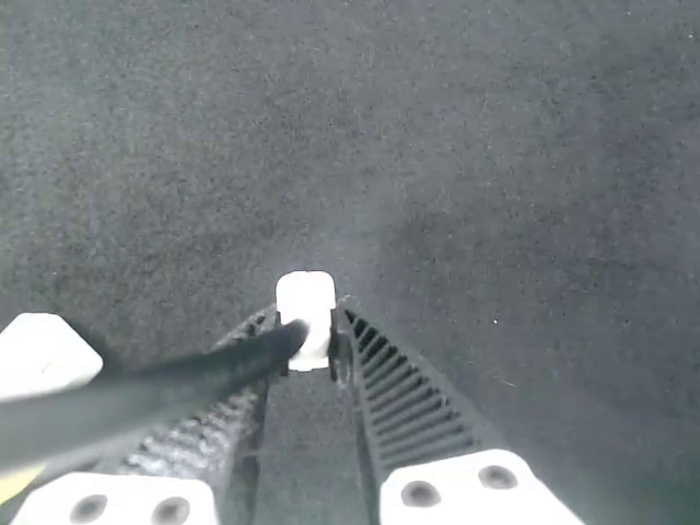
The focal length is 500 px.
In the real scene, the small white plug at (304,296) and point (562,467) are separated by 11.4 cm, point to point.
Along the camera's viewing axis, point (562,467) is 17.0 cm out.
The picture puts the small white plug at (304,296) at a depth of 12.5 cm.
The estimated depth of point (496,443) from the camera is 8.4 cm.
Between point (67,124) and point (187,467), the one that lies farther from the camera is point (67,124).
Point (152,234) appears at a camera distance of 19.4 cm.
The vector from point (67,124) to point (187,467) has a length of 17.6 cm.
